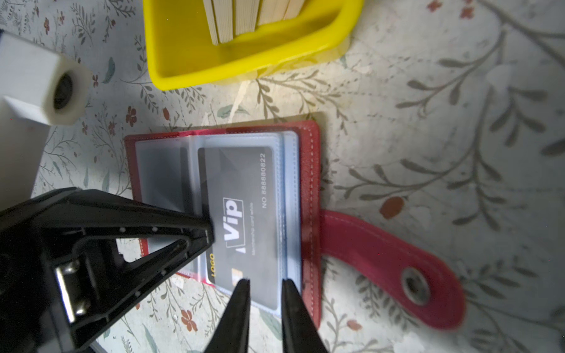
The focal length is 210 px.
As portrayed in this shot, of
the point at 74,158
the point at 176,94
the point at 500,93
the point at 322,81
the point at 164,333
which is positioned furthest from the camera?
the point at 74,158

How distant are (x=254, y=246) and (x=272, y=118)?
6.7 centimetres

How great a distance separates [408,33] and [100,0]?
0.249 meters

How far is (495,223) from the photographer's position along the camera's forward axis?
0.083 metres

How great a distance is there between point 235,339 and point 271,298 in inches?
2.37

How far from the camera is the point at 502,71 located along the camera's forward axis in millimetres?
77

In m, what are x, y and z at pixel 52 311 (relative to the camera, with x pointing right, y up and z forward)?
(-0.099, -0.054, 0.085)

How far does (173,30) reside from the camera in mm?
99

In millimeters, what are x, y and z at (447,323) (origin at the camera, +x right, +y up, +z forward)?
(67, -56, 93)

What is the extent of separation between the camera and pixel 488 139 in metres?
0.081

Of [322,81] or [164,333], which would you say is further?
[164,333]

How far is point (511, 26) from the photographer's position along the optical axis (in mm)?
75

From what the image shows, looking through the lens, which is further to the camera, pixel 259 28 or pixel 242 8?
pixel 259 28

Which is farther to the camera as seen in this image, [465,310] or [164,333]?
[164,333]

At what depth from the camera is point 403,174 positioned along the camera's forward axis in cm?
9.3

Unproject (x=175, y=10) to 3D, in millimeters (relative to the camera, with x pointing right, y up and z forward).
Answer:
(-53, 77, 99)

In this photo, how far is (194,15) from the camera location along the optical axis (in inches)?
4.21

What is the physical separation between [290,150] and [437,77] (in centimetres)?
6.3

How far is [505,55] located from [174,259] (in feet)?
0.544

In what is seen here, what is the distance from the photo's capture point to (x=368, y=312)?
10.7cm

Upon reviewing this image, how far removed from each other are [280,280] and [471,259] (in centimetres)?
8.1

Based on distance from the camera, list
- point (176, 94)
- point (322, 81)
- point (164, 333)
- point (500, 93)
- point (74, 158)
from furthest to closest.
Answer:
point (74, 158), point (164, 333), point (176, 94), point (322, 81), point (500, 93)

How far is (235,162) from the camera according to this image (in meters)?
0.116
